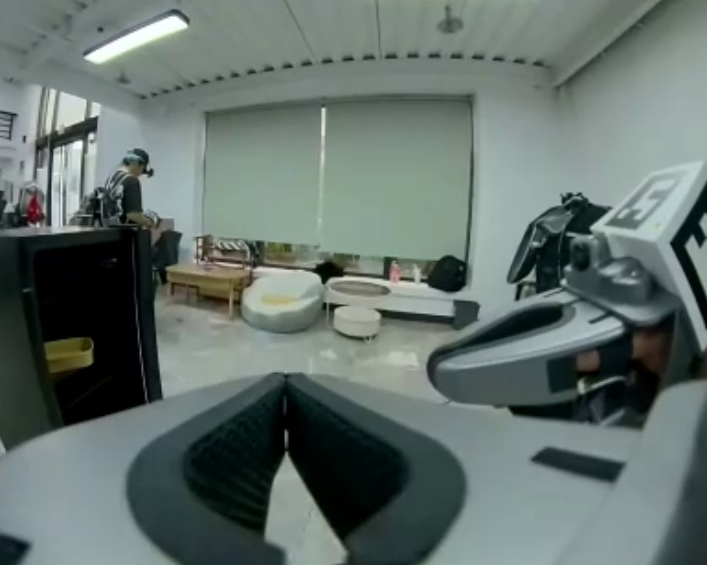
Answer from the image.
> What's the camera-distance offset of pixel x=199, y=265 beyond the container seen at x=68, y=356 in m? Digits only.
2.55
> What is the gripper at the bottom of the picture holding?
nothing
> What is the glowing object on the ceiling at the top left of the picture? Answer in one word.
light
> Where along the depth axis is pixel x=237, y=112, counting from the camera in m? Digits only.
3.05
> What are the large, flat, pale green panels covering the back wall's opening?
window blinds
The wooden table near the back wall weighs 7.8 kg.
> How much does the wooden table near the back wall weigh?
The wooden table weighs 7.8 kg.
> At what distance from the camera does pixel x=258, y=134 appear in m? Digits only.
3.12
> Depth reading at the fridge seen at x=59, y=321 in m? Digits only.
0.51
